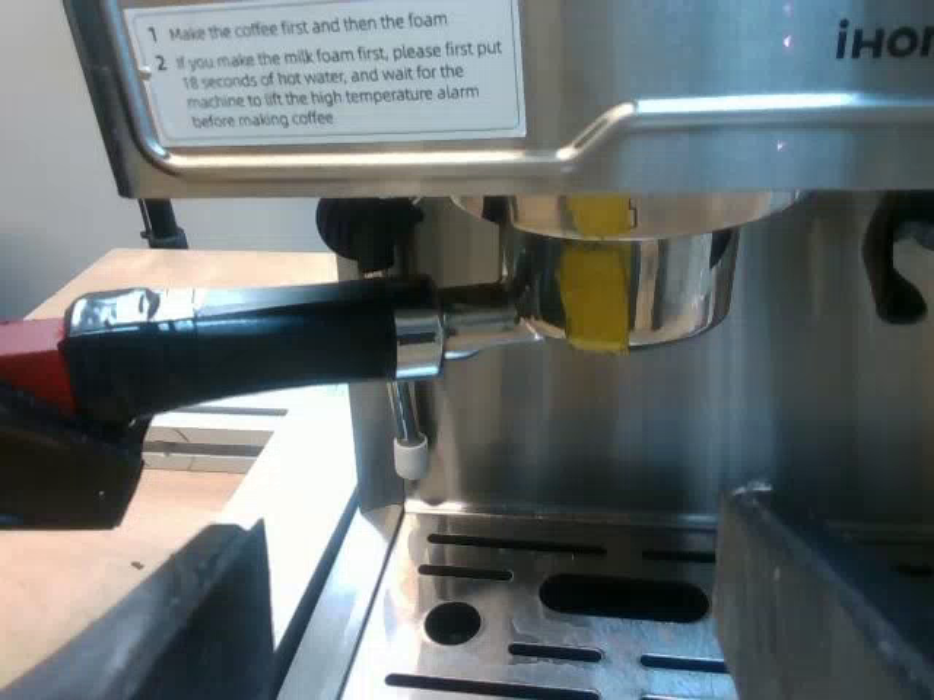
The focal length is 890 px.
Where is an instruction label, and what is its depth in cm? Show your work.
Position in the image: (329, 66)
Edge pixels: (140, 76), (521, 66)
Size in pixels = √((521 - 140)² + (76 - 66)²) = 381 px
Physical size ≈ 6.9 cm
Distance from the camera = focal length · physical size / size in pixels = 890 · 6.9 / 381 = 16.1 cm
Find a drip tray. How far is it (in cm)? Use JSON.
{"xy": [584, 584], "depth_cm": 31.1}
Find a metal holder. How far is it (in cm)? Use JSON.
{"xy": [628, 292], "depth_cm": 20.9}
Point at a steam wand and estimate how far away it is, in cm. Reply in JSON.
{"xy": [404, 423], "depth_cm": 32.4}
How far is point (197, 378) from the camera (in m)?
0.204
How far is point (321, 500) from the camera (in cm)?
36.8
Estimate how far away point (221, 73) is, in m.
0.160
